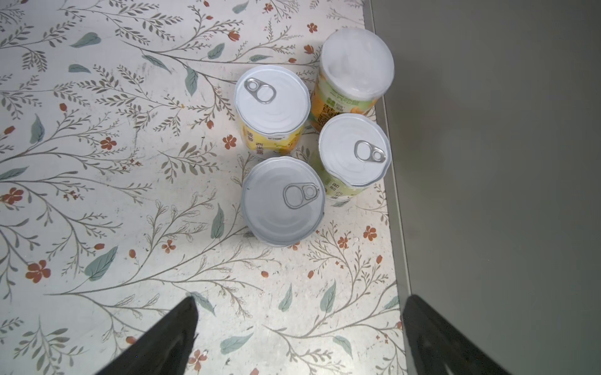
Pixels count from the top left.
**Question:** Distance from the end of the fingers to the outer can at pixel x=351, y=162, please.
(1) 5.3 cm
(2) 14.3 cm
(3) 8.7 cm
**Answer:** 2

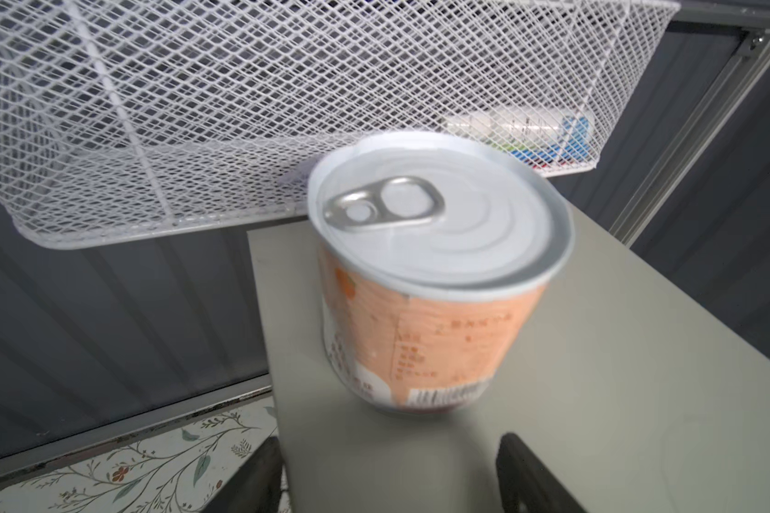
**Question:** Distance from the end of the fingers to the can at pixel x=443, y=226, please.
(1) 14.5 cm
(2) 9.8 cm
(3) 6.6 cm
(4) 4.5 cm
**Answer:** 3

